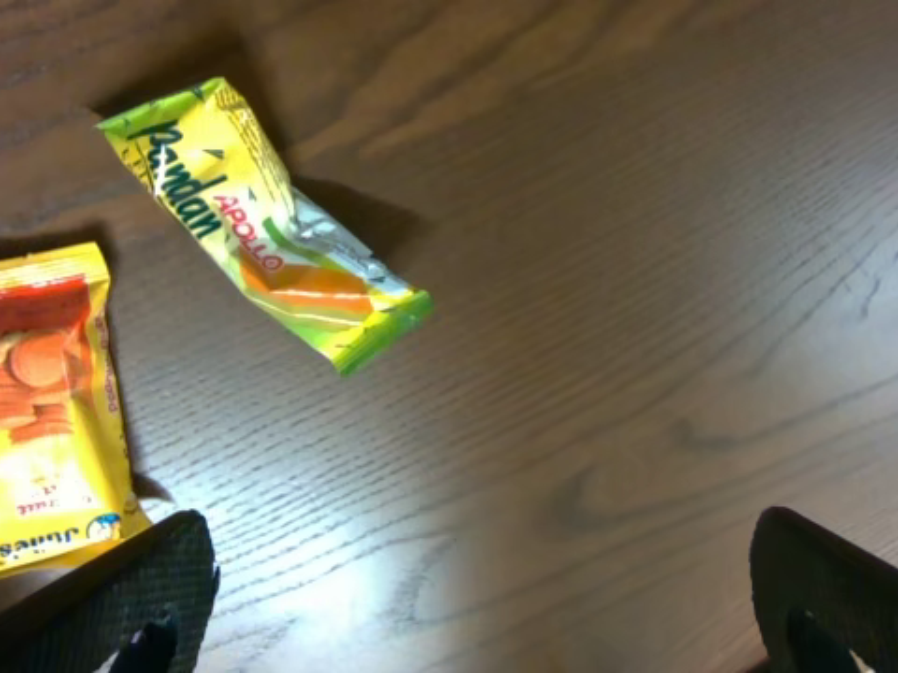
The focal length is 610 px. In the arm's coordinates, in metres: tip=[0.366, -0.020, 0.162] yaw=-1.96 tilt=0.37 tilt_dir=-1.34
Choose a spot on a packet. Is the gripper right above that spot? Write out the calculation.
Packet: pixel (2, 320)
Going straight down, the gripper lands at: (358, 341)
Error right in the image: about -0.116 m
Error up in the image: about 0.015 m
Image right, in the arm's axes = (cos(yaw), sin(yaw)) = (cos(-1.96), sin(-1.96)) = (-0.379, -0.925)
Image up, in the arm's axes = (-sin(yaw), cos(yaw)) = (0.925, -0.379)
Move = error right * image right + error up * image up = -0.116 * (-0.379, -0.925) + 0.015 * (0.925, -0.379) = (0.058, 0.102) m
Goal = tip + move = (0.366, -0.020) + (0.058, 0.102) = (0.424, 0.082) m
Distance to move = sqrt(0.058^2 + 0.102^2) = 0.117 m
Lined up (within 0.02 m)? 0.117 >= 0.02, so no
